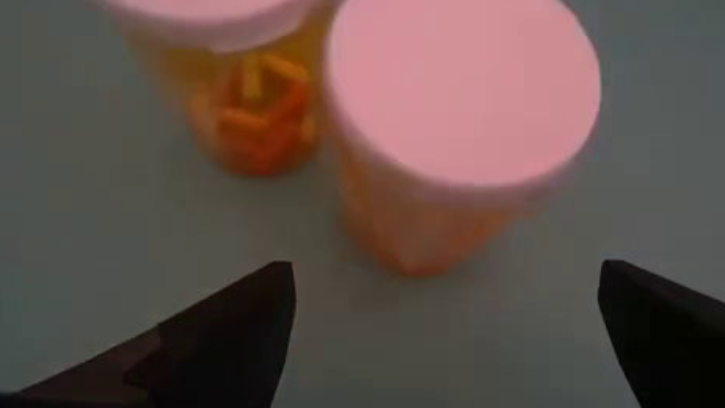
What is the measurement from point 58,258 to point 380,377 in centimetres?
8.9

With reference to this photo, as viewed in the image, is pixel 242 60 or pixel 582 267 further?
pixel 582 267

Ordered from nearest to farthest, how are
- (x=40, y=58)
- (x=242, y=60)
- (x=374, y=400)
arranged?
(x=242, y=60) < (x=374, y=400) < (x=40, y=58)

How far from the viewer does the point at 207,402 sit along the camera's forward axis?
72mm

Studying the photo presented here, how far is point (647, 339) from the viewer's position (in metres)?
0.086

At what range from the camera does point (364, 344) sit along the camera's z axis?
13.6 cm

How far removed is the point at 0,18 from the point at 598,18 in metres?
0.197

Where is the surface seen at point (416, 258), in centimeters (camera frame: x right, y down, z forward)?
(1.3, 1.3, 12.0)

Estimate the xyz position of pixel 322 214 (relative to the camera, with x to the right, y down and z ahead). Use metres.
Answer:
(-0.011, 0.003, 0.147)

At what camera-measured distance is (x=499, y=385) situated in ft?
0.443

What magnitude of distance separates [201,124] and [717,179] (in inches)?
6.40

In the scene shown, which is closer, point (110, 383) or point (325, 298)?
point (110, 383)

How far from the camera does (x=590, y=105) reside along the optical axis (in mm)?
73

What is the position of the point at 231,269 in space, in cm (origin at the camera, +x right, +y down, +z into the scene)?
(-3.5, 1.8, 14.0)

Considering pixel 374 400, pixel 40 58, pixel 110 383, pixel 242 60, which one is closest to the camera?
pixel 110 383

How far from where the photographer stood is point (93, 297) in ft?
0.444

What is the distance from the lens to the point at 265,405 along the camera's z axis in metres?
0.093

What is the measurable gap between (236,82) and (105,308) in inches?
2.84

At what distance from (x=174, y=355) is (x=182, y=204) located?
0.273 feet

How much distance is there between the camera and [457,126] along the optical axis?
72 millimetres

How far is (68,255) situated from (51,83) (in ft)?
0.173

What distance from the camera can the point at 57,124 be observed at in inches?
5.91
